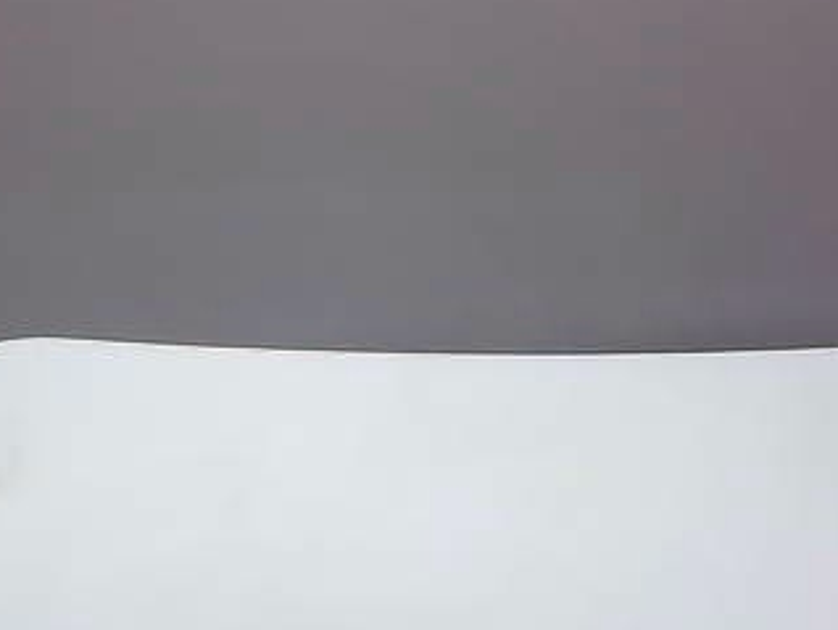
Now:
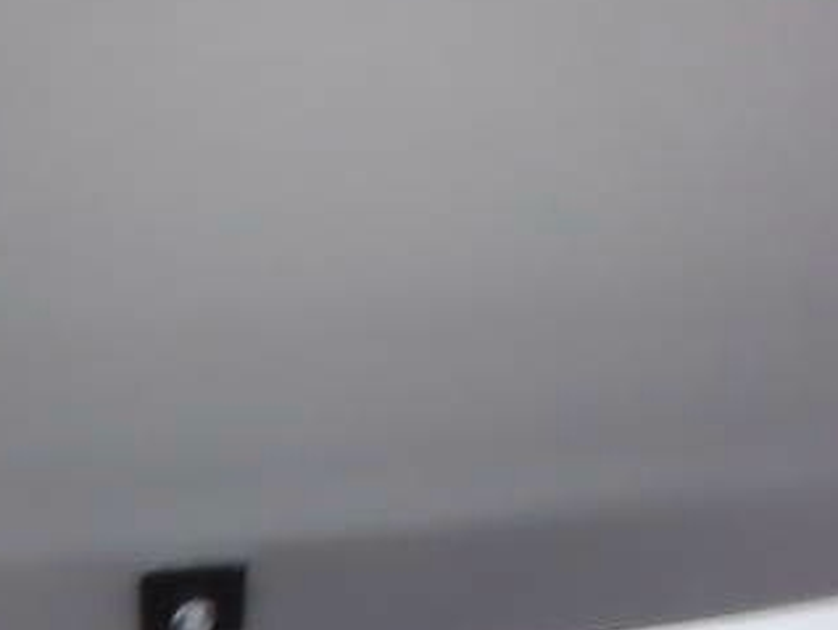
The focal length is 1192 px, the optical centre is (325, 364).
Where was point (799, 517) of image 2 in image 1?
out of view
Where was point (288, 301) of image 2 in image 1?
[422, 76]
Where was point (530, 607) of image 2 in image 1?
hidden
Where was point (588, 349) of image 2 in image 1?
[738, 153]
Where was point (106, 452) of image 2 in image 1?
[226, 235]
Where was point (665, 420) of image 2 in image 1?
[815, 243]
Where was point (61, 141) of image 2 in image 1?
out of view
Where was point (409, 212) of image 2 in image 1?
out of view
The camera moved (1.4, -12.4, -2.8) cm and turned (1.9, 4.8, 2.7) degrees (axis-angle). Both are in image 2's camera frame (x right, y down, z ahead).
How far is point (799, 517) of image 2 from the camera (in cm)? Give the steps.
Same point in image 1: out of view, so can't triangulate
Depth ≈ 108.7 cm
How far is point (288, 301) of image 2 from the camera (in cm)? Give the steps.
Same point in image 1: (422, 76)
Lens distortion: small
With the camera's turn undone = (422, 76) rotated by (-1.9, -4.8, -2.7) degrees = (309, 116)
Disparity in y = 116 - 301 = -185 px
Pixels from centre = 116 - 364 = -248 px
Depth = (focal length × move down - pixels from centre × move ahead) / disparity = (1192 × (-12.4) - (-248) × (-2.8)) / (-185) = (-14780.8 - 694.4) / (-185) = -15475.2 / (-185) = 83.6 cm
